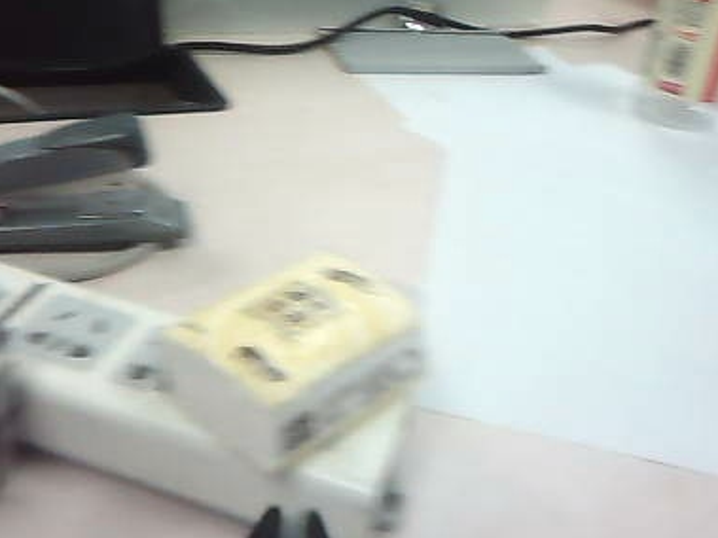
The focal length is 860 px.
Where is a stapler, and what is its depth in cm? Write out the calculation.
Position in the image: (59, 188)
Edges: (30, 138), (37, 250)
Size in the image = sqrt((37 - 30)**2 + (250 - 138)**2) = 112 px
True size ~ 5.2 cm
Depth = focal length * true size / size in the image = 860 * 5.2 / 112 = 39.9 cm
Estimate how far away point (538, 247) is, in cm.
47.4
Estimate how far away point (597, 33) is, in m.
0.86
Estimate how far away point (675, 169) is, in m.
0.59
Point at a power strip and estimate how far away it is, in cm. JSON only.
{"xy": [84, 347], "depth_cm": 30.2}
